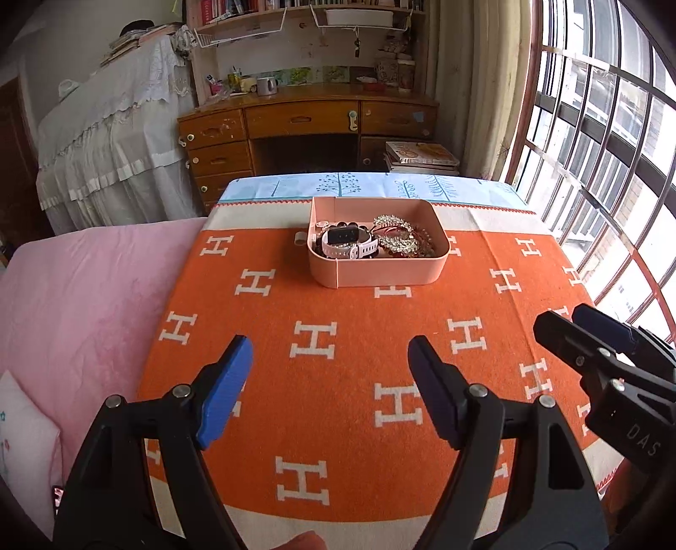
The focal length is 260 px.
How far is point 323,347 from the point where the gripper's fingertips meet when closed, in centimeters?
14.1

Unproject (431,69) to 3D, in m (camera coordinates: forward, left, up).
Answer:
(0.899, -0.467, 0.918)

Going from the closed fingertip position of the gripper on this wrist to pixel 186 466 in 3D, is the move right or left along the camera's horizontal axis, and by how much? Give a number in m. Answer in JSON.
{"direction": "left", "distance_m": 0.036}

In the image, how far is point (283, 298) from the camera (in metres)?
0.307

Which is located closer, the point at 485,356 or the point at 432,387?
the point at 432,387

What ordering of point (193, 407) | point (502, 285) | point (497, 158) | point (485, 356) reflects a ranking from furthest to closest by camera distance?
point (497, 158)
point (502, 285)
point (485, 356)
point (193, 407)

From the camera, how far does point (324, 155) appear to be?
1366mm

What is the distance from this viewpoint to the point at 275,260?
1.153ft

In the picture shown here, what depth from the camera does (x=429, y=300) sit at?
0.976 ft

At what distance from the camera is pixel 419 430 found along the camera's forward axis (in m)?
0.195

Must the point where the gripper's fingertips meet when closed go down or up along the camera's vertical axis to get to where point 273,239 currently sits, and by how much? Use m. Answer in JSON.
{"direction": "up", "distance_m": 0.073}

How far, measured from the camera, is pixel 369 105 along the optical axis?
91.7cm

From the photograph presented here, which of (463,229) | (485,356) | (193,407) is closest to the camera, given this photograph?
(193,407)

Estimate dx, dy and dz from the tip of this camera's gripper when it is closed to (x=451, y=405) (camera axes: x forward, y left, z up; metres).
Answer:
(-0.063, -0.038, -0.009)

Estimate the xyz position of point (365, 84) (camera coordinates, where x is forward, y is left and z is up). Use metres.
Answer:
(1.031, -0.164, 0.872)

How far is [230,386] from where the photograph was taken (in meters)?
0.086

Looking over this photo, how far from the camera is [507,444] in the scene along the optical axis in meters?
0.167

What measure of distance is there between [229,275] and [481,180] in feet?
1.857

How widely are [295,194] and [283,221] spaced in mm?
90

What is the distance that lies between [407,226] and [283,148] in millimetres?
1187

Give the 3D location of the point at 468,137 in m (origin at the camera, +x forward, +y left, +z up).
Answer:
(0.772, -0.499, 0.465)

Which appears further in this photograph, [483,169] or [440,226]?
[483,169]

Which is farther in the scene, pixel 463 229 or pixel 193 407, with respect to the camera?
pixel 463 229

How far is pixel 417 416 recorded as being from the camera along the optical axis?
205mm

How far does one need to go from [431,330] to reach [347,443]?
151 millimetres

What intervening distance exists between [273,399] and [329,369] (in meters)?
0.063

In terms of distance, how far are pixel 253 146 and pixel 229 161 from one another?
0.143 m
